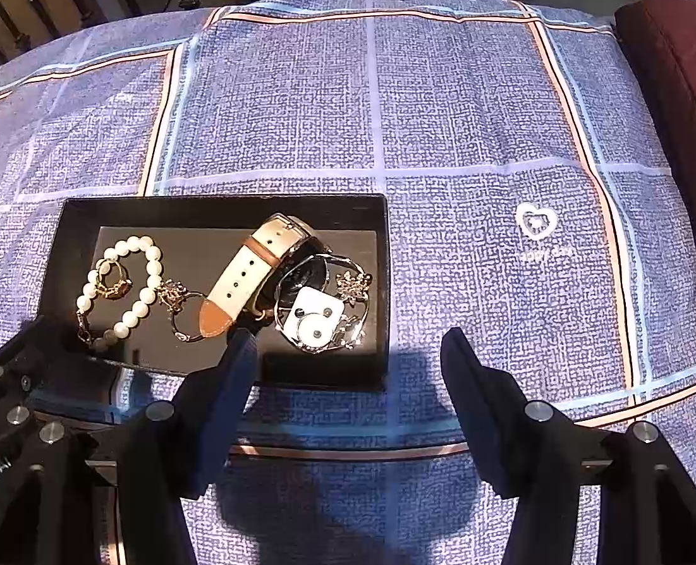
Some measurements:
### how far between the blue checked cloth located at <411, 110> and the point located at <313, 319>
16.3 cm

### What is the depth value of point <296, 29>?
27.7 cm

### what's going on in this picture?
a two-fingered gripper is held over a blue checked cloth with an open black box of jewelry and a watch on it.

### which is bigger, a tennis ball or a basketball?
a basketball is bigger.

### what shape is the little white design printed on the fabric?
it's a heart.

